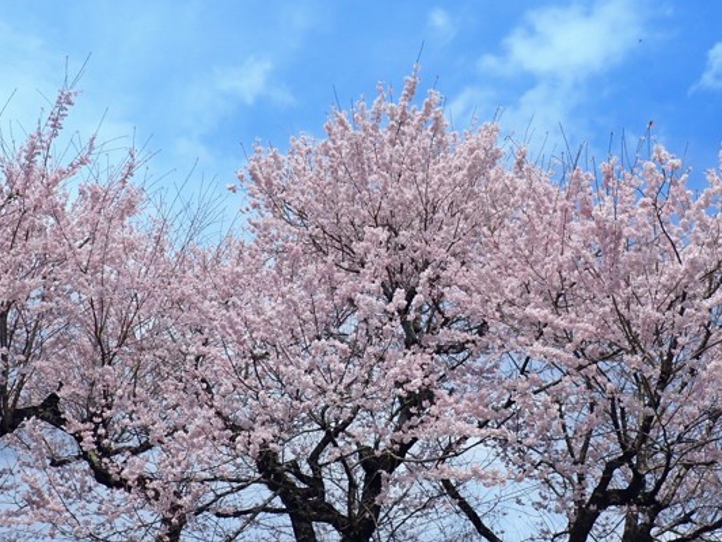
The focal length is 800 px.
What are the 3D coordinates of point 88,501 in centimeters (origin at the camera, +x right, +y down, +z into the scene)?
(-347, 294, 1029)

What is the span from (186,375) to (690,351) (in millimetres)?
5883

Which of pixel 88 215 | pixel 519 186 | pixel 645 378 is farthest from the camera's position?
pixel 88 215

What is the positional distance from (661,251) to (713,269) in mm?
639

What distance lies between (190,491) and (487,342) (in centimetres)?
371

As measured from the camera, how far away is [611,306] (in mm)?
7834

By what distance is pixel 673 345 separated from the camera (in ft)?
25.8

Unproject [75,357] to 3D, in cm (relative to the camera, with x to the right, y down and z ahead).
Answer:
(-438, 133, 1225)

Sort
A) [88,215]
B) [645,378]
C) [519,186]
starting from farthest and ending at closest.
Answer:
1. [88,215]
2. [519,186]
3. [645,378]

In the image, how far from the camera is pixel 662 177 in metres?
8.24

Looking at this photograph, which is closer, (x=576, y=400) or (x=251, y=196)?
(x=576, y=400)

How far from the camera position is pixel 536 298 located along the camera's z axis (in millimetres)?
8290

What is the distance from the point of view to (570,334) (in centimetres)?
811

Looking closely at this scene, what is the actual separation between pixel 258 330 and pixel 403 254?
2246 millimetres

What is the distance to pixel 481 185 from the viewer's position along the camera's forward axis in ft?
36.9

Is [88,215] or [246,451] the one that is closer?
[246,451]

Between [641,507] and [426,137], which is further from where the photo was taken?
[426,137]

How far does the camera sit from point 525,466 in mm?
8152

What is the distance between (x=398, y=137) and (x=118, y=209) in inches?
182

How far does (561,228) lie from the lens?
8.38 meters

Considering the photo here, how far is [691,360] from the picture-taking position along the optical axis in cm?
758

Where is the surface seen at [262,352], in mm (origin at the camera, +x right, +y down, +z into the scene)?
(-1143, 941, 9298)

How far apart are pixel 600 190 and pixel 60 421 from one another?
7923 mm
